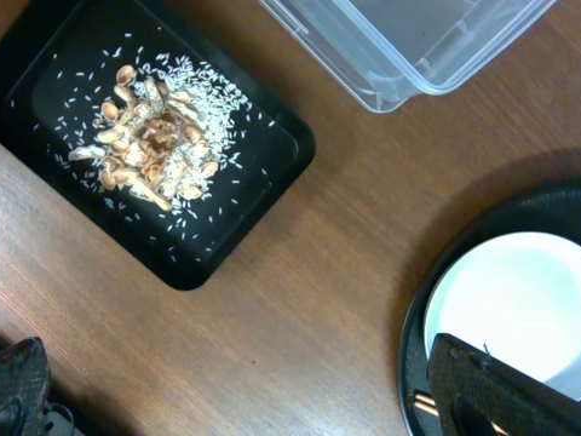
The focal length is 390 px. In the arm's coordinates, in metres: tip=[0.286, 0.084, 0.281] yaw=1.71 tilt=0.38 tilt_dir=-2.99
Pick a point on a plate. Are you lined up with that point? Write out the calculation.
Plate: pixel (524, 300)
Spot straight below the gripper: (241, 231)
Error right in the picture ≈ 0.274 m
Error up in the picture ≈ -0.063 m
Picture right, in the arm's axes = (cos(yaw), sin(yaw)) = (cos(1.71), sin(1.71)) = (-0.139, 0.990)
Picture up, in the arm's axes = (-sin(yaw), cos(yaw)) = (-0.990, -0.139)
Move = error right × picture right + error up × picture up = 0.274 × (-0.139, 0.990) + (-0.063) × (-0.990, -0.139) = (0.024, 0.280) m
Target = tip + move = (0.286, 0.084) + (0.024, 0.280) = (0.310, 0.364) m
Length of the move = √(0.024² + 0.280²) = 0.281 m
Lined up (within 0.02 m)? 0.281 ≥ 0.02, so no
